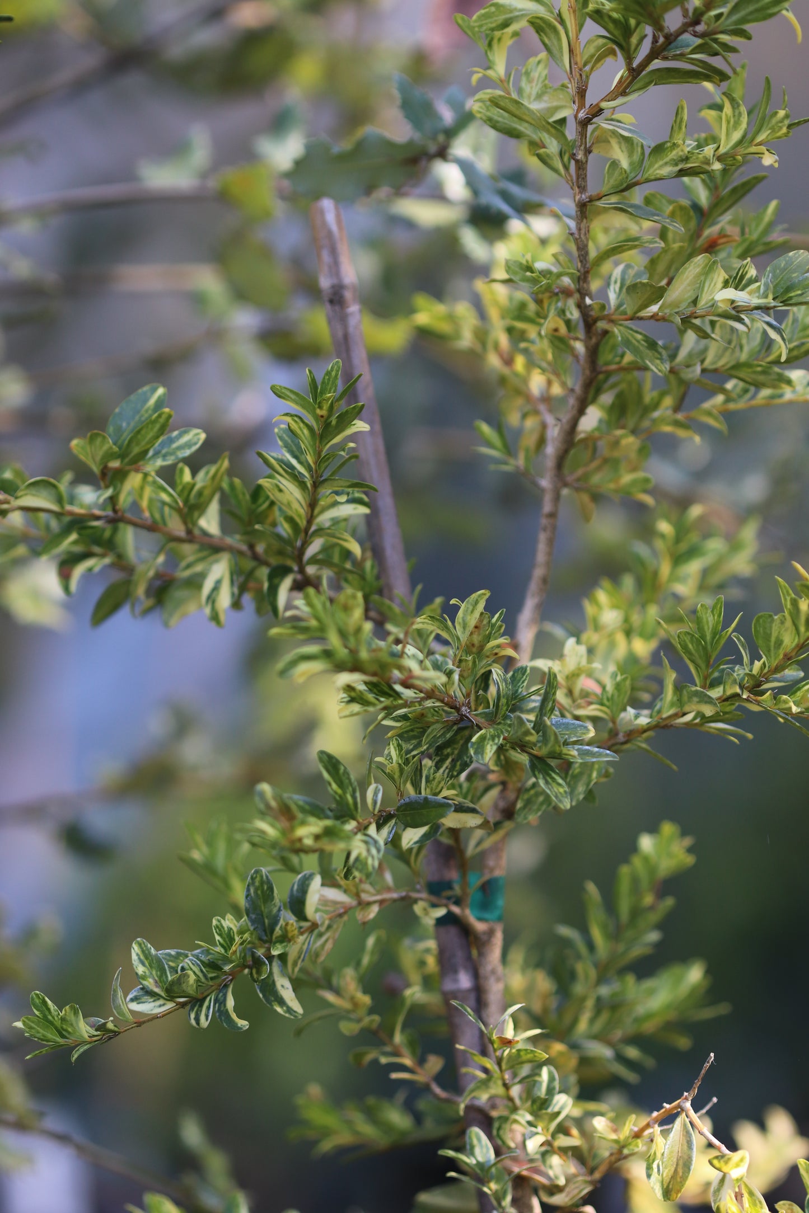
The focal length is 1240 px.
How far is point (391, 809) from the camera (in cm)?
35.9
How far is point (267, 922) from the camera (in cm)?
35.7
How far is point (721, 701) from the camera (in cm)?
37.0
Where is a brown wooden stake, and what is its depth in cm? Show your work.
Position in the image: (397, 583)
Edge pixels: (324, 198), (484, 1209)
Span in pixels = sqrt((484 - 324)^2 + (1209 - 198)^2) = 1024 px
True span: about 36.0 cm
Depth = focal length * true span / span in pixels = 1240 * 36.0 / 1024 = 43.6 cm
